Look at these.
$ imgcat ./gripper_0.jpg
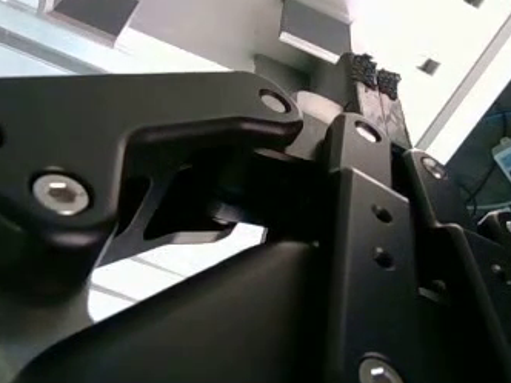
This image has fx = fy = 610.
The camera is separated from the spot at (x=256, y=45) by 30.0 cm.
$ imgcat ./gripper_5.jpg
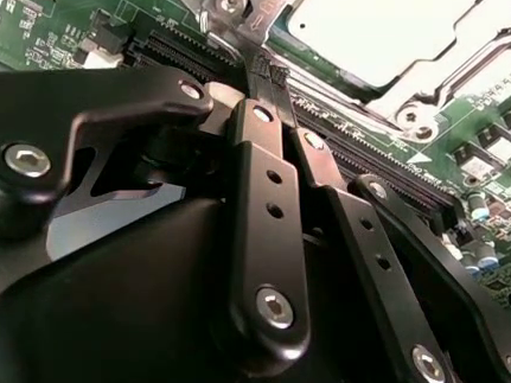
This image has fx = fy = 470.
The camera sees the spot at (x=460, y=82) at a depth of 15.0 cm.
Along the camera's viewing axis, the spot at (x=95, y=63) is 13.8 cm out.
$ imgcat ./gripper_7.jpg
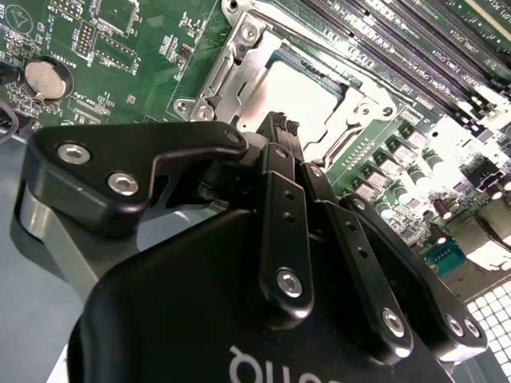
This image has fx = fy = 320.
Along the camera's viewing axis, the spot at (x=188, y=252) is 7.2 cm out.
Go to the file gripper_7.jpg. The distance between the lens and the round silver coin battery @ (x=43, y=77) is 16.1 cm.
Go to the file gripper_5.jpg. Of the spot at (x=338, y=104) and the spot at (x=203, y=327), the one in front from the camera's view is the spot at (x=203, y=327).
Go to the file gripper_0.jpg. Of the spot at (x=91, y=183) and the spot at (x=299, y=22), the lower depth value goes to the spot at (x=91, y=183).
